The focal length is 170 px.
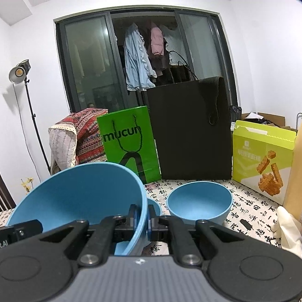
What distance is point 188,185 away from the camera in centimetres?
44.1

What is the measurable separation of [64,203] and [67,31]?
2352mm

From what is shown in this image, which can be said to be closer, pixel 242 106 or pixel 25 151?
pixel 25 151

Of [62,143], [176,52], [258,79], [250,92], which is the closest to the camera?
[62,143]

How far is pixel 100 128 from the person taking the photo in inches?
21.58

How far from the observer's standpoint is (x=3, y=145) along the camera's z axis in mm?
1159

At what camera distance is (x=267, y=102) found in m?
2.240

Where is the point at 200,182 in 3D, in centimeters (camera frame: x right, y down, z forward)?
(13.1, 8.0, 43.7)

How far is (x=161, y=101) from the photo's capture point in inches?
22.04

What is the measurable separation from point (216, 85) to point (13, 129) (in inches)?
73.85

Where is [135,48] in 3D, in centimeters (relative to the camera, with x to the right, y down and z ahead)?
(-22.3, -164.8, 240.5)

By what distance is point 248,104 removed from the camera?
2.487 meters

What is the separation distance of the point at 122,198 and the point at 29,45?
7.480 feet

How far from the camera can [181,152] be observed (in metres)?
0.590

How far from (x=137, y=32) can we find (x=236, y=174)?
2736 mm

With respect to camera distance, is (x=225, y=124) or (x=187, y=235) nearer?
(x=187, y=235)

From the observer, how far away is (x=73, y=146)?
0.987 metres

